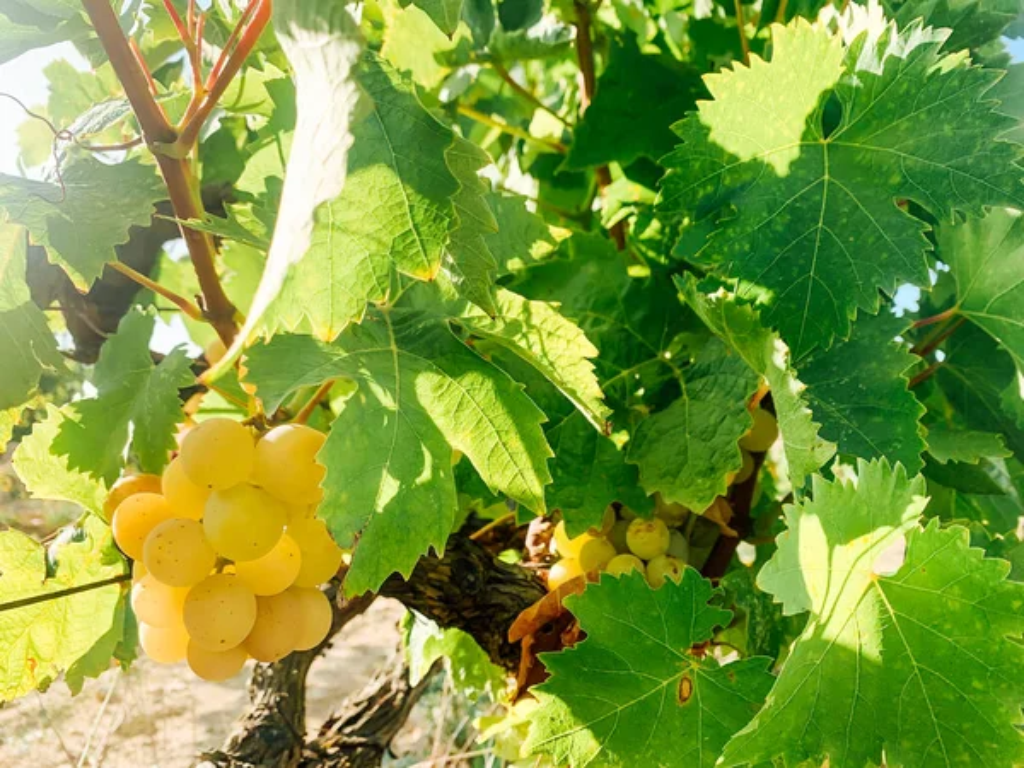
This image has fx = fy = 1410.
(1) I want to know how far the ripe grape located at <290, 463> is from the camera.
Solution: Somewhere near 34.0 cm.
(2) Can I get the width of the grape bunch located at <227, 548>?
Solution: Around 5.7 cm, I'd say.
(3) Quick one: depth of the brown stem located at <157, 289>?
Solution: Close to 37.6 cm.
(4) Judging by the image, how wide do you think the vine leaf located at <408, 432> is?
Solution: 7.1 cm
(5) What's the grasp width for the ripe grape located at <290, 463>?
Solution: The ripe grape located at <290, 463>: about 1.9 cm.
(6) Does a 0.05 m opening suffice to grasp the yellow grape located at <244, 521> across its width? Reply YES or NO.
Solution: YES.
